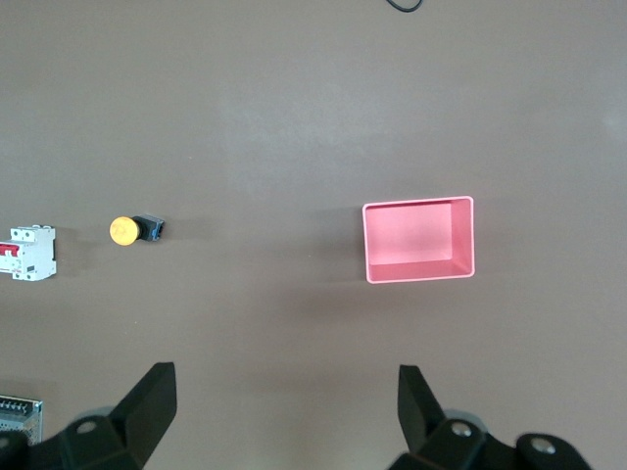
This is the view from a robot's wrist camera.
Is the tool tip left of the yellow button @ <133, 230>?
Answer: no
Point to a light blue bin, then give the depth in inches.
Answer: No light blue bin in view, so I can't say.
If we only count the gripper's forward direction, how far is the pink bin from the fingertips?
Answer: Around 16.0 inches forward.
